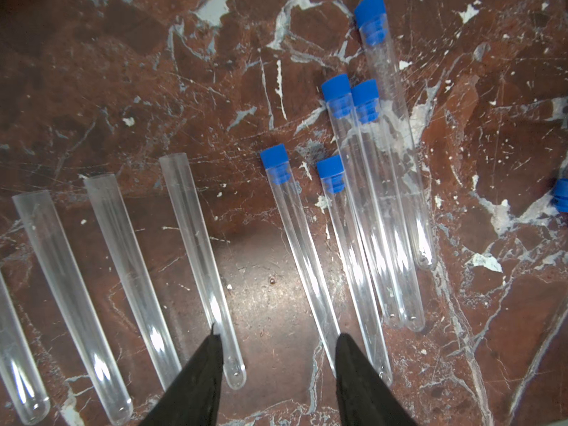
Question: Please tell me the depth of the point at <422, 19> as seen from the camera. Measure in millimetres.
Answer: It's about 149 millimetres away.

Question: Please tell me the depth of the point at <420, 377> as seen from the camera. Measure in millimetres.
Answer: It's about 190 millimetres away.

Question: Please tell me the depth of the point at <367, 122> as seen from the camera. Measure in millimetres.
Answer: It's about 146 millimetres away.

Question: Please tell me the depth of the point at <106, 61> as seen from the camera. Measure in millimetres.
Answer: It's about 132 millimetres away.

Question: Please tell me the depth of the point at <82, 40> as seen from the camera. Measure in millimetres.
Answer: It's about 129 millimetres away.

